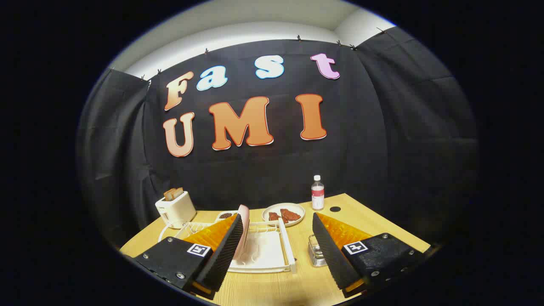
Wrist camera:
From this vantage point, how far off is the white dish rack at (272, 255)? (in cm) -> 32.8 centimeters.
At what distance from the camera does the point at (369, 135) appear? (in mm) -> Close to 702 millimeters.
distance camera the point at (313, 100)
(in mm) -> Approximately 703 millimeters.
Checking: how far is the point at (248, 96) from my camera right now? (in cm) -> The point at (248, 96) sits about 69.4 centimeters away.
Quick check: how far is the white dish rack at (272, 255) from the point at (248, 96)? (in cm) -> I'd say 83.7 centimeters.
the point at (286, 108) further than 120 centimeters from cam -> no
